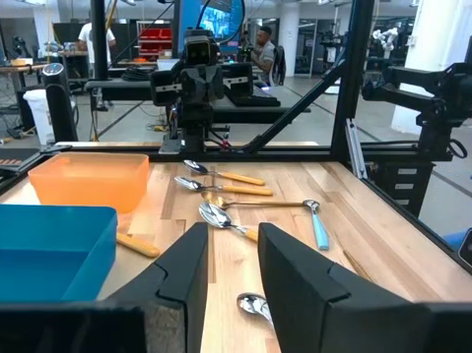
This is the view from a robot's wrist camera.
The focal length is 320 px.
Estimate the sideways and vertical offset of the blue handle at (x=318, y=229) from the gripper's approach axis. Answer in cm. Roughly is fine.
Right 16 cm and down 18 cm.
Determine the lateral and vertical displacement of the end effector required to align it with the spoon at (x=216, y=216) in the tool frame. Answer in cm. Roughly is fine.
Right 1 cm and down 17 cm.
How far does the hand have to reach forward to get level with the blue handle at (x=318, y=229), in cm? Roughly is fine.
Approx. 33 cm.
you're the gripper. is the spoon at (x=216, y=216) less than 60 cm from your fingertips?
Yep.
